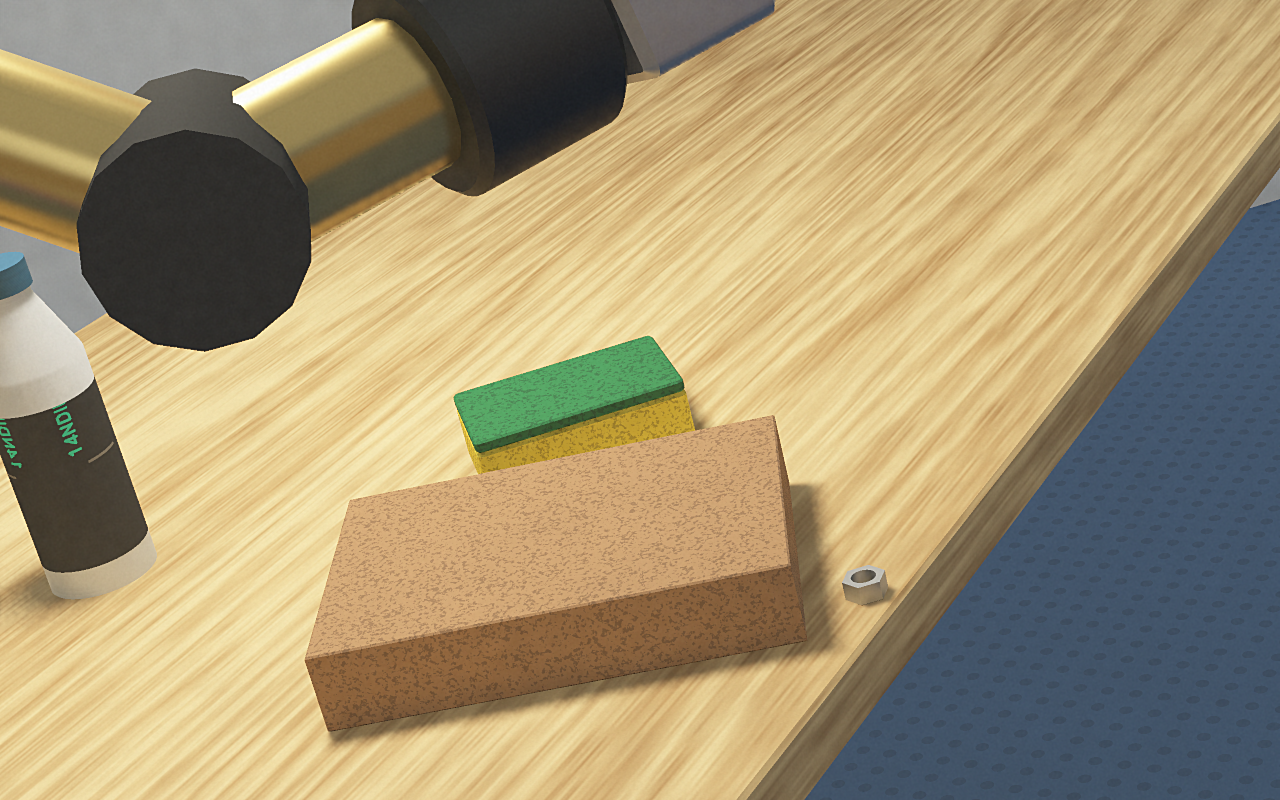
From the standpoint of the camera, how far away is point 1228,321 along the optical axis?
10.763 ft

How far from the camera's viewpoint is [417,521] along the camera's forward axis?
100.3cm

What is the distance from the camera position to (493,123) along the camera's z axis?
0.61 metres

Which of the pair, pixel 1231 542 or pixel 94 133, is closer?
pixel 94 133

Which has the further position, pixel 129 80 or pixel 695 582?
pixel 129 80

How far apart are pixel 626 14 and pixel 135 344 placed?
2.791 ft

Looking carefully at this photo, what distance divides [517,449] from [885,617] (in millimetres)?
237

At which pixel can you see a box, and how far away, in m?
(559, 575), 0.926 m

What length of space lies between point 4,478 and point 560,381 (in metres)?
0.35

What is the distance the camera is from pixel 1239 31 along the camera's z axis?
1.48m

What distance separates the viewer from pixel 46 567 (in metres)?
1.10

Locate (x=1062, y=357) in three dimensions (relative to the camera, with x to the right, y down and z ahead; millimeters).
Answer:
(204, -21, 1092)

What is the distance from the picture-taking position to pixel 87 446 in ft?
3.51

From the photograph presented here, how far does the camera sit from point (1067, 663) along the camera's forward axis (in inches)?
100.81

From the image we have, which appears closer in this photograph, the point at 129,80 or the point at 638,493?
the point at 638,493

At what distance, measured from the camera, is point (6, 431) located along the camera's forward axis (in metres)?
1.06

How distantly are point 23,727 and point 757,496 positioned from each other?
1.107ft

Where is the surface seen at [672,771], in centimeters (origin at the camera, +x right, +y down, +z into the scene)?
(1.2, 13.8, 84.2)
